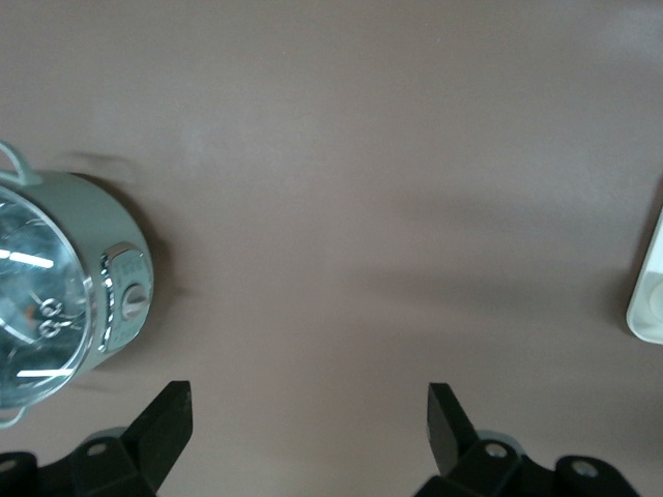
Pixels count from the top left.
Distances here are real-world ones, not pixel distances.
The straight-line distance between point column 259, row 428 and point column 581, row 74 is 59.9 cm.
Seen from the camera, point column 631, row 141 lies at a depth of 46.2 cm.
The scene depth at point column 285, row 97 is 47.2 cm.
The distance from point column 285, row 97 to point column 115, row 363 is 42.3 cm.
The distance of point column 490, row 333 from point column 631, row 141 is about 28.0 cm.
